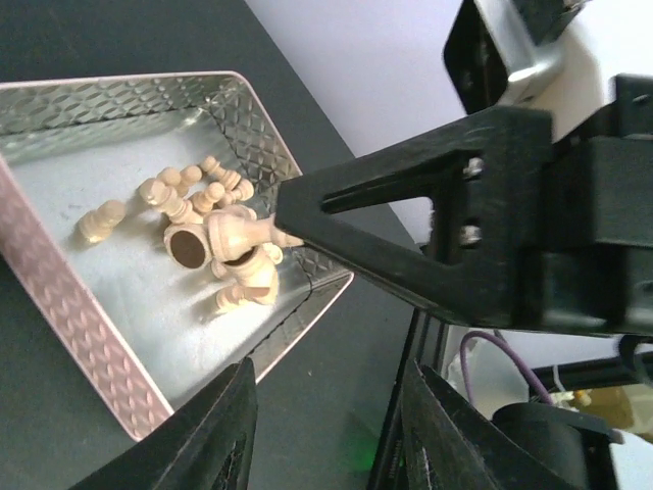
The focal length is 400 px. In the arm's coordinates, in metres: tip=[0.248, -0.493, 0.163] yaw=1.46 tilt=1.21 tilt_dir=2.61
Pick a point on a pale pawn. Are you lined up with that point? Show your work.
Pale pawn: at (96, 225)
Spot straight below the gripper: (91, 441)
Gap right in the picture ≈ -0.036 m
Gap up in the picture ≈ 0.096 m
Picture right, in the arm's axes = (cos(yaw), sin(yaw)) = (cos(1.46), sin(1.46)) = (0.111, 0.994)
Picture up, in the arm's axes = (-sin(yaw), cos(yaw)) = (-0.994, 0.111)
Move = gap right × picture right + gap up × picture up = -0.036 × (0.111, 0.994) + 0.096 × (-0.994, 0.111) = (-0.099, -0.025) m
Target = tip + move = (0.248, -0.493) + (-0.099, -0.025) = (0.149, -0.518) m
Length of the move = √((-0.099)² + (-0.025)²) = 0.102 m
Lined up (within 0.02 m)? 0.102 ≥ 0.02, so no
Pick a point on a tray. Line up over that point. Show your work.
Tray: at (133, 315)
Spot straight below the gripper: (91, 441)
Gap right in the picture ≈ -0.001 m
Gap up in the picture ≈ 0.061 m
Picture right, in the arm's axes = (cos(yaw), sin(yaw)) = (cos(1.46), sin(1.46)) = (0.111, 0.994)
Picture up, in the arm's axes = (-sin(yaw), cos(yaw)) = (-0.994, 0.111)
Move = gap right × picture right + gap up × picture up = -0.001 × (0.111, 0.994) + 0.061 × (-0.994, 0.111) = (-0.061, 0.006) m
Target = tip + move = (0.248, -0.493) + (-0.061, 0.006) = (0.187, -0.487) m
Length of the move = √((-0.061)² + 0.006²) = 0.061 m
Lined up before moving (within 0.02 m)? 0.061 ≥ 0.02, so no
